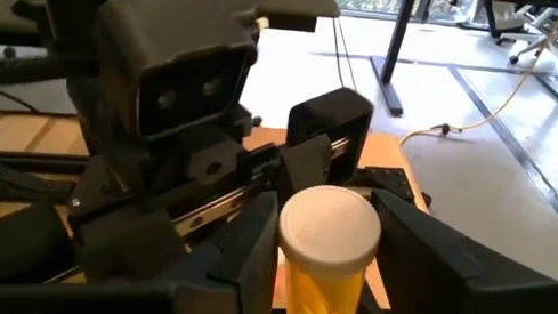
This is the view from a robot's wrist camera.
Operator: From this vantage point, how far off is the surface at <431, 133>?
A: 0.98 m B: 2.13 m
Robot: B
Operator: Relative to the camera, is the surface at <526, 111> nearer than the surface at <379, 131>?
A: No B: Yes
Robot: A
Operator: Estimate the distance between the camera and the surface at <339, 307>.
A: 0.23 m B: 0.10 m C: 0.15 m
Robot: B
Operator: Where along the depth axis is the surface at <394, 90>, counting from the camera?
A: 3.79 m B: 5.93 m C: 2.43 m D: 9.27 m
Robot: C
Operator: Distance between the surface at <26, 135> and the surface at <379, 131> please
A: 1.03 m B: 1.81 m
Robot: B
